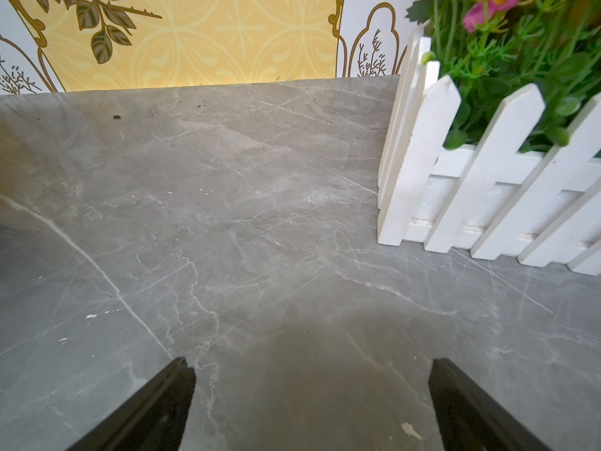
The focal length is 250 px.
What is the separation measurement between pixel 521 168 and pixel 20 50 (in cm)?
61.0

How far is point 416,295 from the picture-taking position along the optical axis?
181mm

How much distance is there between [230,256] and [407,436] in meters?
0.156

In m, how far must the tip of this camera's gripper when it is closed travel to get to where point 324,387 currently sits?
0.065

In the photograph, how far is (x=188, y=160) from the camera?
28.0 centimetres

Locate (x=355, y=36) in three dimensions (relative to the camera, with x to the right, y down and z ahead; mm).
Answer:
(88, -283, 406)

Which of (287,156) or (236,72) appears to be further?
(236,72)

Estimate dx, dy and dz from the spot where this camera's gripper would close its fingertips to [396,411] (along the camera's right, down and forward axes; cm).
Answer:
(5.0, 4.6, 4.5)

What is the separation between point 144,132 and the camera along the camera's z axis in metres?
0.316

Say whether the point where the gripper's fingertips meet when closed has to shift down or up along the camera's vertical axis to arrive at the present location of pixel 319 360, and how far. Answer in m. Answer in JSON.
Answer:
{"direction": "down", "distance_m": 0.027}

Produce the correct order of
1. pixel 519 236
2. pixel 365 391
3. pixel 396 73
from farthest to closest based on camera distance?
pixel 396 73 > pixel 519 236 > pixel 365 391

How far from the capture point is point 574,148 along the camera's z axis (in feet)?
0.419

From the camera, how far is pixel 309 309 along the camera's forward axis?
0.176 metres

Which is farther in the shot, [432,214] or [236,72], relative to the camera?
[236,72]

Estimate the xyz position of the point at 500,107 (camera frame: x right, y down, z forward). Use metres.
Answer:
(0.100, -0.055, 0.124)

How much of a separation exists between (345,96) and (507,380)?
0.354 m

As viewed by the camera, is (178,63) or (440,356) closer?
(440,356)

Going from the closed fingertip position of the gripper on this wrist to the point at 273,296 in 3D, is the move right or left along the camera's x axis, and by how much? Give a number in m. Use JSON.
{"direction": "left", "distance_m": 0.022}

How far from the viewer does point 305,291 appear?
0.184 meters

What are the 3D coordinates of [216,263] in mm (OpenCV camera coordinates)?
(-65, 28, 200)

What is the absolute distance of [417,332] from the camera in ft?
0.543

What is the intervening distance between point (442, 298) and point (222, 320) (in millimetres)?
155

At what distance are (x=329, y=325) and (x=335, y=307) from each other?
0.042ft

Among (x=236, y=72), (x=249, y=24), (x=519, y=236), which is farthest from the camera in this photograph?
(x=236, y=72)

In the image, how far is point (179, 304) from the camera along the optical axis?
0.587 ft

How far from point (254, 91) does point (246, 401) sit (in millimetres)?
376

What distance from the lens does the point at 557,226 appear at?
0.548 feet
